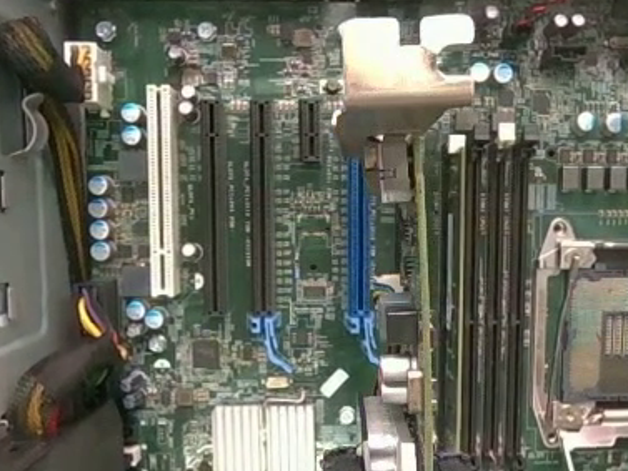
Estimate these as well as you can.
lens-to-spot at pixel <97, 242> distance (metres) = 0.28
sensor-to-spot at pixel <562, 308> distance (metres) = 0.28
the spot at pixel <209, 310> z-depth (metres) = 0.28
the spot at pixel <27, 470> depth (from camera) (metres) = 0.19
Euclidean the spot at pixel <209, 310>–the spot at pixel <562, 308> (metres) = 0.15
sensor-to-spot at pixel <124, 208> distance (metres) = 0.28
